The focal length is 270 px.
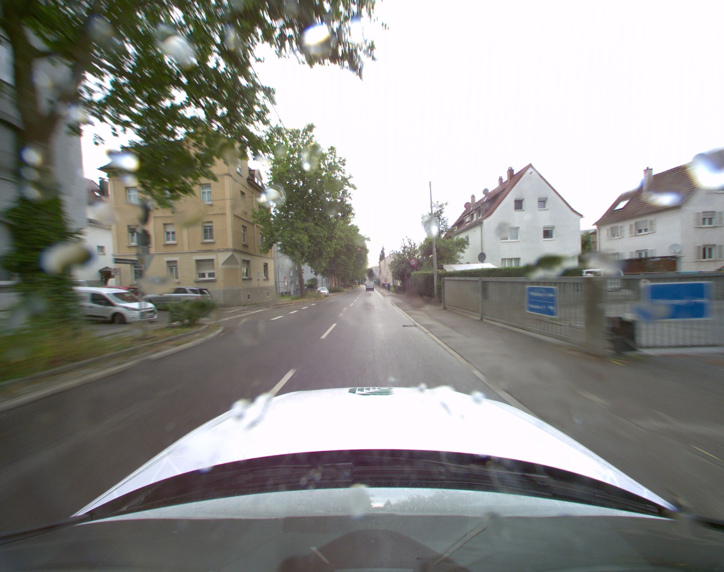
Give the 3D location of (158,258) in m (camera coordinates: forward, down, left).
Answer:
(23.52, -2.24, 18.11)

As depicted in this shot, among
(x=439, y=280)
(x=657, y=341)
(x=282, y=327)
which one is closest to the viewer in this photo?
(x=657, y=341)

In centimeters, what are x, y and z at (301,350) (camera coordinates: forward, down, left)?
(657, 158, 160)

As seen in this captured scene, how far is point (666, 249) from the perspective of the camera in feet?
79.6

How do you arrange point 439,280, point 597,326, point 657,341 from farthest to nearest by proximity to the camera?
point 439,280 → point 657,341 → point 597,326

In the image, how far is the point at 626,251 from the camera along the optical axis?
2804 cm

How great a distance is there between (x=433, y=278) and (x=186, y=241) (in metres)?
21.1

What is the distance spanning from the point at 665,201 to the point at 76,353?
39.1 meters

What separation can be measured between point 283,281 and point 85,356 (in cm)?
4173

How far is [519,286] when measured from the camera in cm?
780

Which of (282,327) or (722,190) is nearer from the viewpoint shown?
(282,327)

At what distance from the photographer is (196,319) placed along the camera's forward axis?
10428 millimetres

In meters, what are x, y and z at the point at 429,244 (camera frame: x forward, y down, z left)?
(22.52, -3.25, -5.21)

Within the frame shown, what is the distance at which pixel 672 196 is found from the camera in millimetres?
24400

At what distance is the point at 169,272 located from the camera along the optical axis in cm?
2389

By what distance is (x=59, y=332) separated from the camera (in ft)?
16.2

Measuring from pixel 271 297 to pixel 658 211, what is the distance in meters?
39.5

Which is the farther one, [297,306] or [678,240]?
[678,240]

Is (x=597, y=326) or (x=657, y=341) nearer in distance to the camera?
(x=597, y=326)

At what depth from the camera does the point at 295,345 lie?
277 inches

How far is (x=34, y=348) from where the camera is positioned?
15.0 ft

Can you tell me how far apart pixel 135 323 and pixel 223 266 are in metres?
9.95

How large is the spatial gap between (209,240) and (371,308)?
52.7 feet
